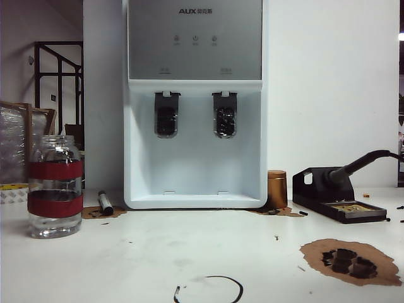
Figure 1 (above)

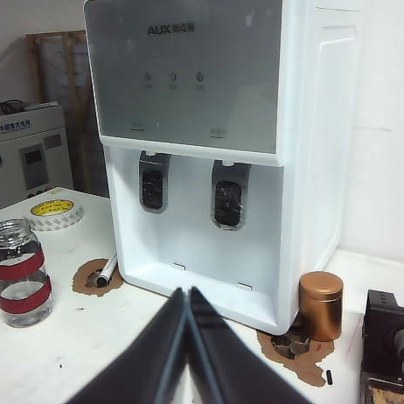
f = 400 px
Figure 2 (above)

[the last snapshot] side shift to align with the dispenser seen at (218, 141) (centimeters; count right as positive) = 4.2
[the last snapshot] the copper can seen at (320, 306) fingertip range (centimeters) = 39.2
